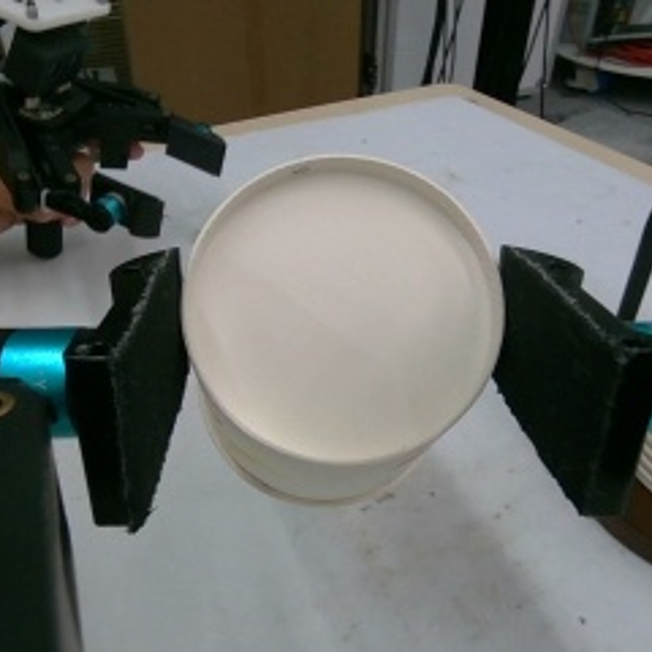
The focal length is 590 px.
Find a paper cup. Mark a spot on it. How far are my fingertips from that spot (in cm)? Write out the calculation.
Where the fingertips would meet: pixel (339, 359), depth ≈ 11.2 cm
Paper cup: pixel (343, 308), depth ≈ 9.8 cm
Ahead = object depth - fingertip depth = 9.8 - 11.2 = -1.4 cm
Right of the fingertips ≈ 0.0 cm
Down from the fingertips ≈ -0.9 cm
Straight-line distance = √(ahead² + right² + down²) = √((-1.4)² + 0.0² + (-0.9)²) = 1.7 cm
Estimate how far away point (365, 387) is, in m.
0.095
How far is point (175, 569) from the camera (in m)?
0.227
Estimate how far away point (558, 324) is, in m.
0.087
